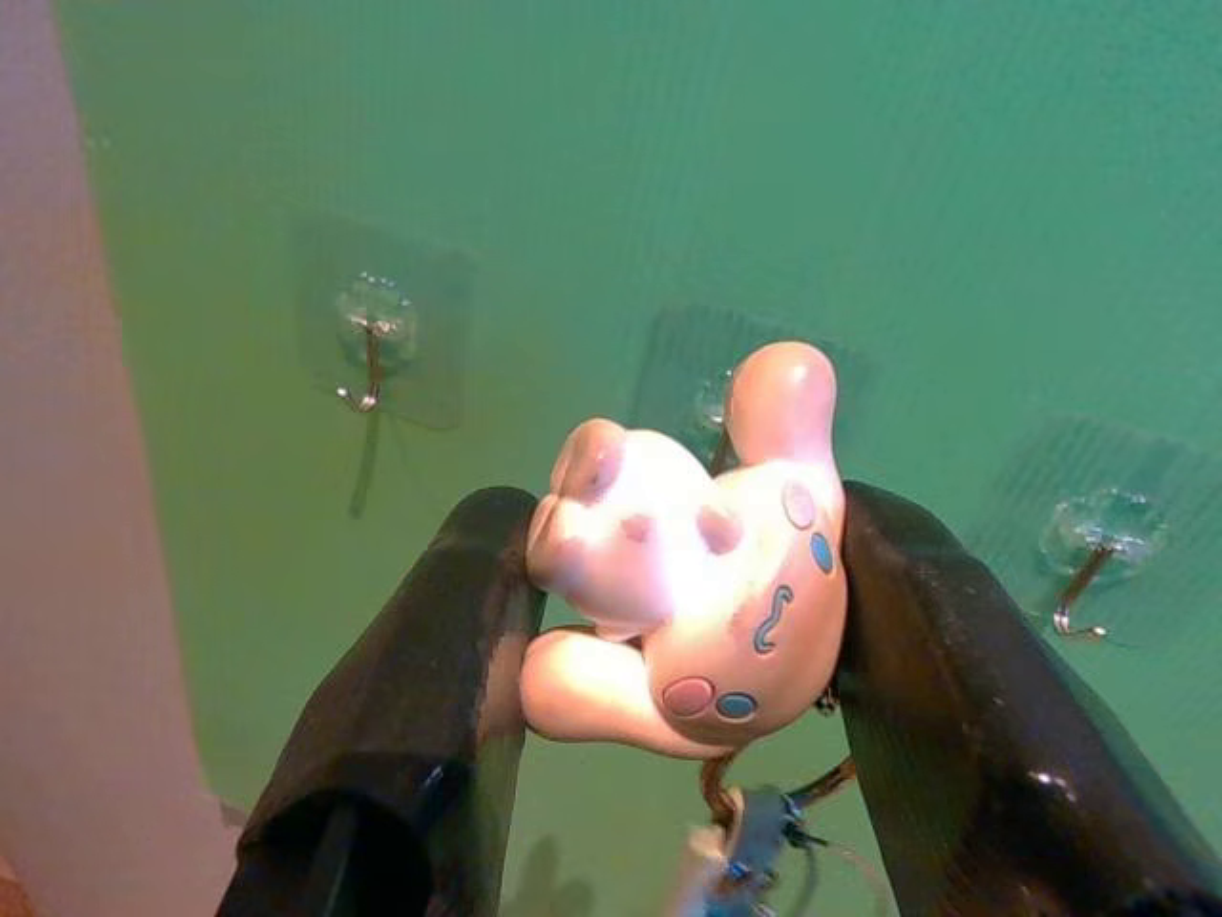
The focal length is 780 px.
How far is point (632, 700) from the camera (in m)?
0.085
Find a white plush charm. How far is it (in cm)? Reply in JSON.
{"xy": [707, 581], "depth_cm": 8.3}
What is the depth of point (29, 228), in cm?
25.5
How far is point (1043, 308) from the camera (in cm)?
16.9
